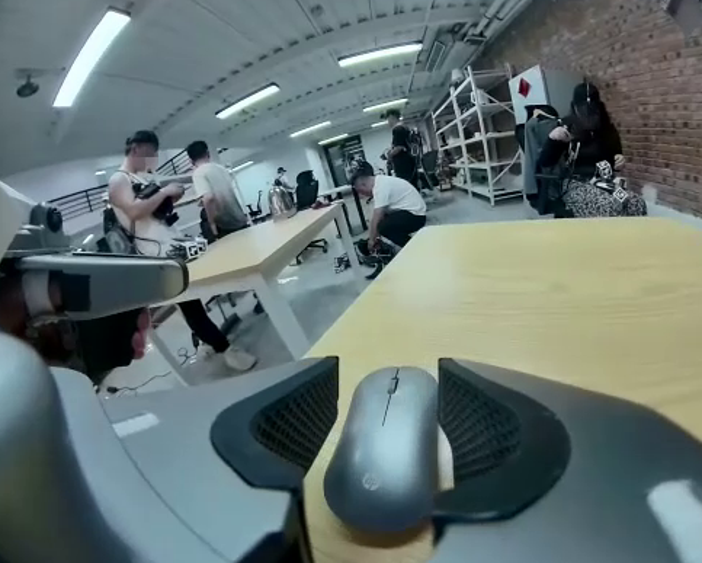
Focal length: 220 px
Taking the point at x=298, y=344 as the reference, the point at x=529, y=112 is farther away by 0.28 meters.
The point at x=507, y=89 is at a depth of 1.91 meters.
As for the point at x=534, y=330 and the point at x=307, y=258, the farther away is the point at x=307, y=258.
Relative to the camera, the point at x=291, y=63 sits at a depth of 2.19 meters.
